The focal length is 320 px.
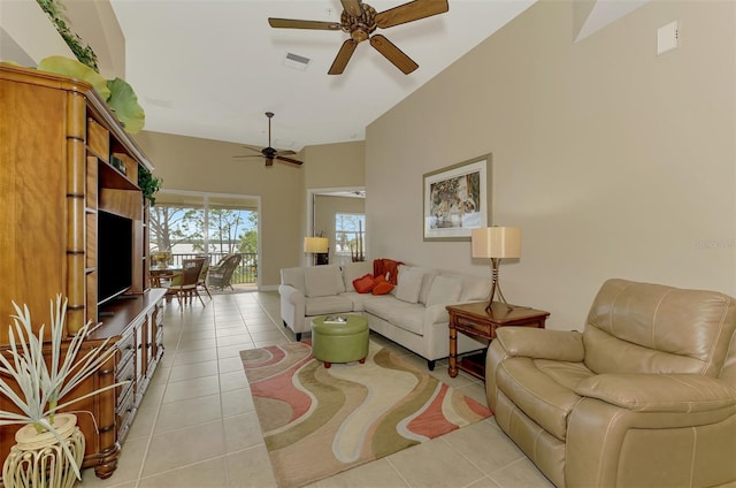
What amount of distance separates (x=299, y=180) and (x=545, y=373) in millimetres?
7276

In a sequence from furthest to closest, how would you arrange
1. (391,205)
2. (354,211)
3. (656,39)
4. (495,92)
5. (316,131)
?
(354,211)
(316,131)
(391,205)
(495,92)
(656,39)

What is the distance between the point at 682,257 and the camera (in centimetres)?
204

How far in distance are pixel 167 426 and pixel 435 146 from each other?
13.2ft

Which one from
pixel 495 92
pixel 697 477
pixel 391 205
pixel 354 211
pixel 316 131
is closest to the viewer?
pixel 697 477

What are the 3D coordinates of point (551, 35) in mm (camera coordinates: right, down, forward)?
(1618, -1841, 2811)

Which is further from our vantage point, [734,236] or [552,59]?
[552,59]

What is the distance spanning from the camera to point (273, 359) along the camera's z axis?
332cm

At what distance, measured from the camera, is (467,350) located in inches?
130

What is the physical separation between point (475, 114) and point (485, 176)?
75 centimetres

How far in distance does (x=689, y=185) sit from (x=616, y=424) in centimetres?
164

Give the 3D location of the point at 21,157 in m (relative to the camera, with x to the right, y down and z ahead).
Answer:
(-1.61, -0.40, 1.48)

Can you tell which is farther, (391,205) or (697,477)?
(391,205)

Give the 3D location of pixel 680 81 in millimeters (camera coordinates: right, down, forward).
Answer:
(2000, -1042, 2041)

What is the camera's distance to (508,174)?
3258 millimetres

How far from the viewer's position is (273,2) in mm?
2977

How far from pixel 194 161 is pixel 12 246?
6351mm

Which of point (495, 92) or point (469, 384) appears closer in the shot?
point (469, 384)

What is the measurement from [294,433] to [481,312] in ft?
5.65

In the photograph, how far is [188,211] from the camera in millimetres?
7254

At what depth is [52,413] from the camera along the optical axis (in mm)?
1225

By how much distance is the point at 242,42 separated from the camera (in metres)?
3.57

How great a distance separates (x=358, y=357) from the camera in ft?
10.1
